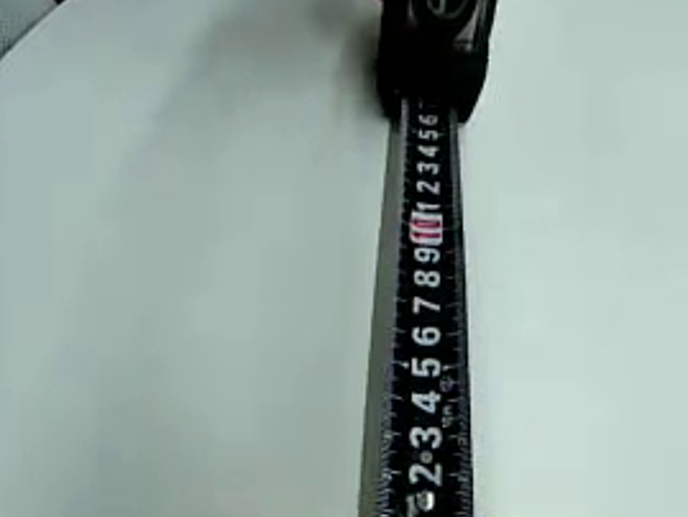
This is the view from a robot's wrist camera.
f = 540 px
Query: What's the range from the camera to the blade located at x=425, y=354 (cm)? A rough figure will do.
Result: Approx. 14 centimeters
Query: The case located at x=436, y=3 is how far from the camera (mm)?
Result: Approx. 192 millimeters
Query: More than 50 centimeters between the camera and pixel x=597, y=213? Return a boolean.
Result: False
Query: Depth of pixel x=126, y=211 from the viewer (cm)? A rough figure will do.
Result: Approx. 19 centimeters
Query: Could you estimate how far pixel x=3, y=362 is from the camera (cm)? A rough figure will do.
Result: Approx. 15 centimeters
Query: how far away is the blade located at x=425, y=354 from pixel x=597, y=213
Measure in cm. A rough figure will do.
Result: Approx. 10 centimeters
